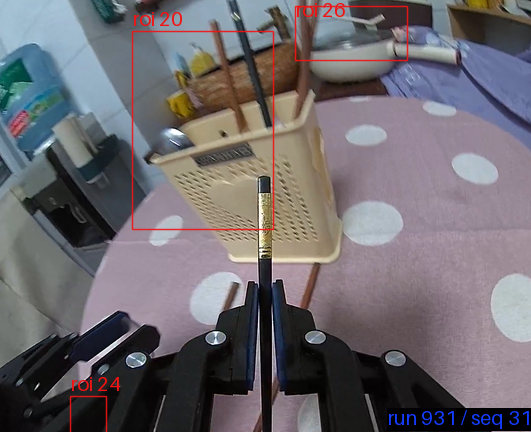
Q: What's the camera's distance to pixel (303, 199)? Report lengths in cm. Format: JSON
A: {"value_cm": 20.3}
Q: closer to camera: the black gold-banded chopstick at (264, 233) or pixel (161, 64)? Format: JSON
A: {"value": "black gold-banded chopstick at (264, 233)"}
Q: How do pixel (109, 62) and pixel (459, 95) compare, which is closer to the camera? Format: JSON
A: {"value": "pixel (459, 95)"}
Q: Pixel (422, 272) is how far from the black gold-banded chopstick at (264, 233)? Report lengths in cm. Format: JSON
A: {"value_cm": 18.0}
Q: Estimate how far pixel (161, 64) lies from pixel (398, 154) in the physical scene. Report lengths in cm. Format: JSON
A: {"value_cm": 107.5}
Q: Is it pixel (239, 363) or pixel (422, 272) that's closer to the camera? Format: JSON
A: {"value": "pixel (239, 363)"}
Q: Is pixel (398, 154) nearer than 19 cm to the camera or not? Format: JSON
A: {"value": false}
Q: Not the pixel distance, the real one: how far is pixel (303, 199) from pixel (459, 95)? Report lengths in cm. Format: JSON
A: {"value_cm": 58.0}
